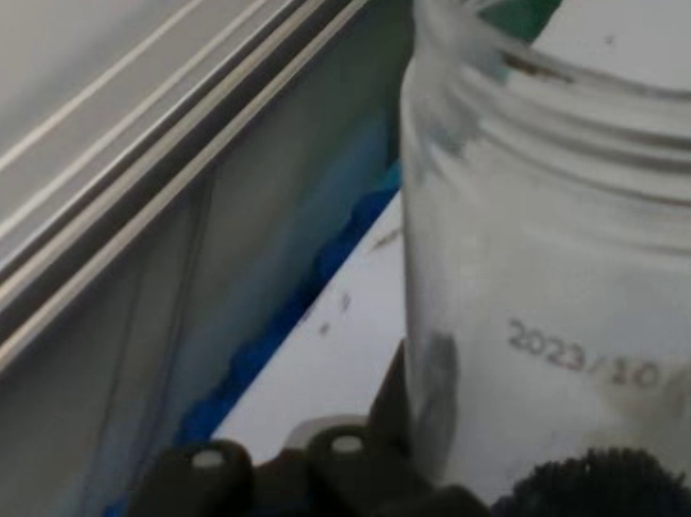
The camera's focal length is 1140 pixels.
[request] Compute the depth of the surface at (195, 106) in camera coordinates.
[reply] approximately 563 mm
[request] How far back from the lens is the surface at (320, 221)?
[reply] approximately 947 mm
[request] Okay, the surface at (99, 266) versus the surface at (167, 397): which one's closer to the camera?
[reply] the surface at (99, 266)
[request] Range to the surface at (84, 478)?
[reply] approximately 771 mm
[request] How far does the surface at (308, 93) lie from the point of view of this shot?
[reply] approximately 829 mm
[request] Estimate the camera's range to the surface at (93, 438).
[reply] approximately 762 mm
